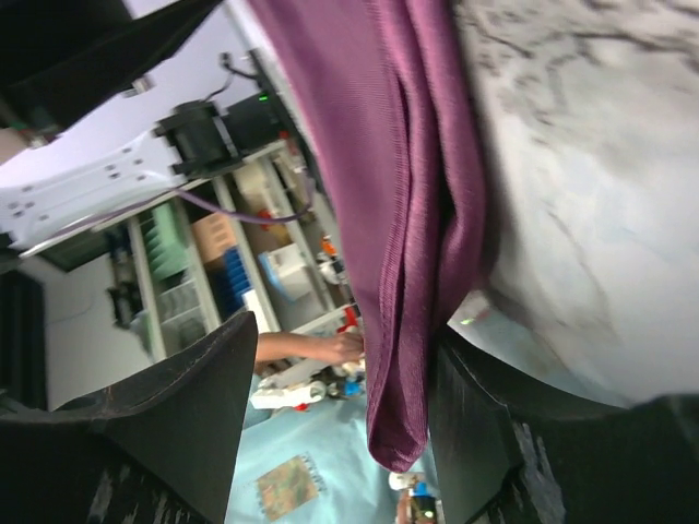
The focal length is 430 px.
**Question:** The surface at (412, 91) is how far from the surface at (213, 281)? Reply in plain English.
**Answer:** Taking depth into account, the surface at (213, 281) and the surface at (412, 91) are 2702 millimetres apart.

**Question:** please estimate depth for the surface at (213, 281)
Reply in plain English.
**Answer:** The depth of the surface at (213, 281) is 2640 millimetres.

**Question:** How far away does the surface at (595, 305) sit from the point where this was shot? Reply in plain English.
**Answer:** Along the camera's viewing axis, the surface at (595, 305) is 73 millimetres out.

